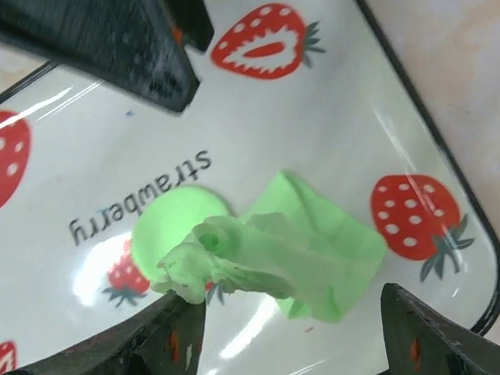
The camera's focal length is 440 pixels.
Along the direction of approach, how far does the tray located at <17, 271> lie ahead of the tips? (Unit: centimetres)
About 8.9 cm.
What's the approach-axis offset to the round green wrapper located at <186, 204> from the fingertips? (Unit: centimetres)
About 10.6 cm.
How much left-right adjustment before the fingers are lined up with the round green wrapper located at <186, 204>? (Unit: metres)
0.066 m left to line up with the round green wrapper located at <186, 204>.
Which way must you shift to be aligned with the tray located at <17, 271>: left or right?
Confirmed: left.
